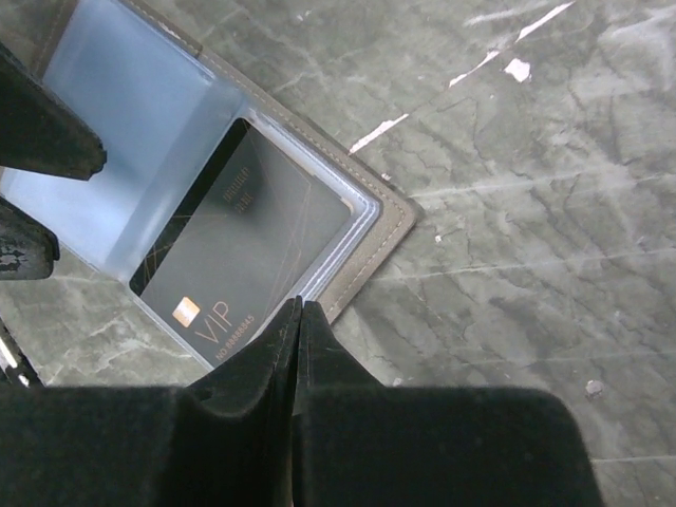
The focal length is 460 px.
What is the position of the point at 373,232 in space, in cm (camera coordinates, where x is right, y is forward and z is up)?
(1.3, 17.0, 0.8)

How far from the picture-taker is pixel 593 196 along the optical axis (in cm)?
15.1

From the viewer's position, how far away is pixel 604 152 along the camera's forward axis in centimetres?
14.8

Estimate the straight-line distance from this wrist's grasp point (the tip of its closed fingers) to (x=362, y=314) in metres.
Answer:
0.036

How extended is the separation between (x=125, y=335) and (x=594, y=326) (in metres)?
0.192

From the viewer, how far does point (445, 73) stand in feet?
0.504

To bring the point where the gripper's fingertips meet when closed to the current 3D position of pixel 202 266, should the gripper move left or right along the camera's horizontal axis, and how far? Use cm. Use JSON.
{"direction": "left", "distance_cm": 4.1}

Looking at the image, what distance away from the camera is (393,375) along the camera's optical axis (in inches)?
7.07

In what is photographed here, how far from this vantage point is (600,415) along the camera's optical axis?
0.539 feet

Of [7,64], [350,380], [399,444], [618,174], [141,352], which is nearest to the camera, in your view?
[399,444]

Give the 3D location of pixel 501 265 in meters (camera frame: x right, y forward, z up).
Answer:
(0.057, 0.162, -0.004)

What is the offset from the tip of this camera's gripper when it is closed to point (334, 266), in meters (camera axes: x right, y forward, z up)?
(0.010, 0.017, 0.013)

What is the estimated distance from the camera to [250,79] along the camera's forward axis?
0.169 metres

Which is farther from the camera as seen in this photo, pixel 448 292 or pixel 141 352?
pixel 141 352

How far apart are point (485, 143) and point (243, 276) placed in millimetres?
98

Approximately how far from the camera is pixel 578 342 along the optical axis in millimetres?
161

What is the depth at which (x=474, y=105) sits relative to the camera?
6.04 inches

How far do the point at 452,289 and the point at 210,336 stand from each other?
0.095 metres

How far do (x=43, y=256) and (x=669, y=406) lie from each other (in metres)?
0.196

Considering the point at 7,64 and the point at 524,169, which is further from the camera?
the point at 524,169

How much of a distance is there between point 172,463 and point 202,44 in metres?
0.172

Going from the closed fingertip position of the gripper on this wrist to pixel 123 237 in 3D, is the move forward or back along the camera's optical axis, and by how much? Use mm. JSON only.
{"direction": "forward", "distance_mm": 31}

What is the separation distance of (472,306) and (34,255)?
5.37 inches

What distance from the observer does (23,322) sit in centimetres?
22.0

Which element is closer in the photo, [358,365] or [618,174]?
[358,365]

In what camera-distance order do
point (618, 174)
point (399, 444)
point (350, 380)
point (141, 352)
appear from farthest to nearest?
point (141, 352) → point (618, 174) → point (350, 380) → point (399, 444)

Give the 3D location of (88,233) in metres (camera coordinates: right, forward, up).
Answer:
(-0.103, 0.183, 0.008)
